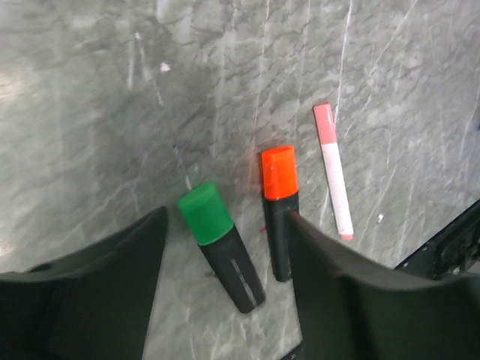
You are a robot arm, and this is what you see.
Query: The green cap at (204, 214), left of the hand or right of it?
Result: left
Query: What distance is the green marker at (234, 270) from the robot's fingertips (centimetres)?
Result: 6.3 centimetres
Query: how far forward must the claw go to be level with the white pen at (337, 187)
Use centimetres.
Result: 6.9 centimetres
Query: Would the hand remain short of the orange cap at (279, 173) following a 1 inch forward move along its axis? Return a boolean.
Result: true
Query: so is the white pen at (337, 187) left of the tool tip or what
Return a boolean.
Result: false
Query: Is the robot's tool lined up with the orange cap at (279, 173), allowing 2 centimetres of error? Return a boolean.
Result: false
